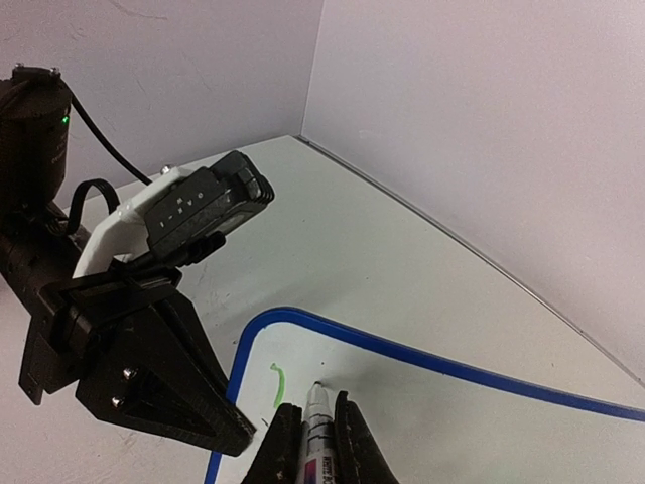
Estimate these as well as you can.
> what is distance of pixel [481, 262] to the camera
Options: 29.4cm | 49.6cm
49.6cm
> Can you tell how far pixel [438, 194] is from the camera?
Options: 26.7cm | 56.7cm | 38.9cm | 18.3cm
56.7cm
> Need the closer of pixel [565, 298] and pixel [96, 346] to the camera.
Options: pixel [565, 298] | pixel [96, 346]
pixel [96, 346]
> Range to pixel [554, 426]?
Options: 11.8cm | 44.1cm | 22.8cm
11.8cm
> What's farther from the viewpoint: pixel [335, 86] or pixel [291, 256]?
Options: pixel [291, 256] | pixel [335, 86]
pixel [335, 86]
